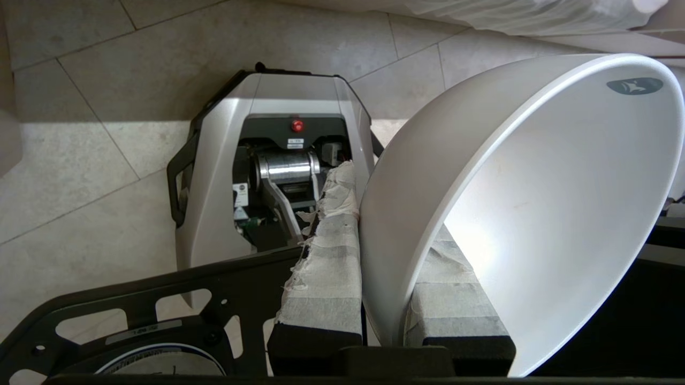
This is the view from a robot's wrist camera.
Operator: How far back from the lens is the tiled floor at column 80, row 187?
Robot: Its depth is about 889 mm.
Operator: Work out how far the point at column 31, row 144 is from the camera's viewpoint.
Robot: Roughly 816 mm.
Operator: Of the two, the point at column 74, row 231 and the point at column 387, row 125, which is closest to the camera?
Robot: Should be the point at column 74, row 231.
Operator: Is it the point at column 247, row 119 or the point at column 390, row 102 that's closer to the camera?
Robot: That would be the point at column 247, row 119.
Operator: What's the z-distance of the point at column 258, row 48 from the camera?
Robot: Looks like 984 mm.
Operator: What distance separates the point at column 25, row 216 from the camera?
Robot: That's 854 mm.
